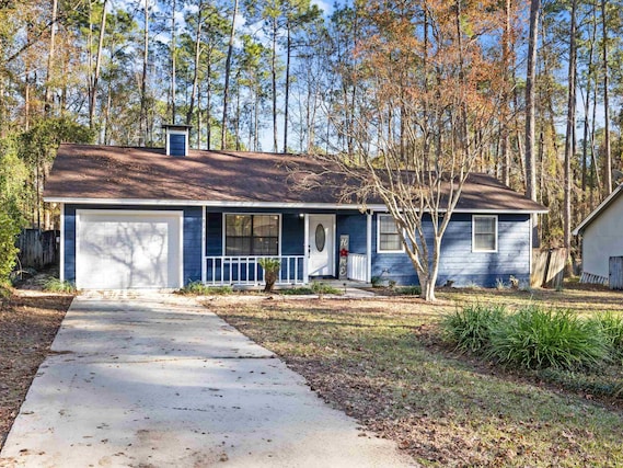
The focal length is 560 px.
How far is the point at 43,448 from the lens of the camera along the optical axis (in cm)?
354

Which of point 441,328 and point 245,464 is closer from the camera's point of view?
point 245,464

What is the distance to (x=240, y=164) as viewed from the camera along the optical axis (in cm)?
1685

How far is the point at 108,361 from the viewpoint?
616cm

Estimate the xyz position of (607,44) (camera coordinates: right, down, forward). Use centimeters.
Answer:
(1430, -916, 2748)

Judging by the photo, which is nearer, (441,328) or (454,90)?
(441,328)

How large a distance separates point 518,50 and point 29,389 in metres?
18.3

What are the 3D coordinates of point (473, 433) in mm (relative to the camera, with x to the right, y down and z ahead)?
(1168, 1436, 4083)

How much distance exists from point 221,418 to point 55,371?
2297mm

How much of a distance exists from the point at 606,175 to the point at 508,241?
43.9 ft

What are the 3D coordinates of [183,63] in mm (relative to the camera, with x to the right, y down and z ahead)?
(-7528, -10036, 33109)

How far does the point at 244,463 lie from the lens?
3422mm

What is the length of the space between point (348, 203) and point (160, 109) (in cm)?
2348

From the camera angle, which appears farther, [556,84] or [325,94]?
[556,84]

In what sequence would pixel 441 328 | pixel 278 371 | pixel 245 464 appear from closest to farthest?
pixel 245 464 < pixel 278 371 < pixel 441 328

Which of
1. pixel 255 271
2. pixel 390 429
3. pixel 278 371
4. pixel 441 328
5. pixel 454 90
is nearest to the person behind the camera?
pixel 390 429

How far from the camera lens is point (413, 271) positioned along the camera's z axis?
16.1m

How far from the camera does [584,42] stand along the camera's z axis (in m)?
28.7

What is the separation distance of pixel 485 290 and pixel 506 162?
37.8 feet

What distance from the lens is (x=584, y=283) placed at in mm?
19602

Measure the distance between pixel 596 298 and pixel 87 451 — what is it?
1328 cm

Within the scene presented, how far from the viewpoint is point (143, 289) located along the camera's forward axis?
44.5 ft

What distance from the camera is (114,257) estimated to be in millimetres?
13552
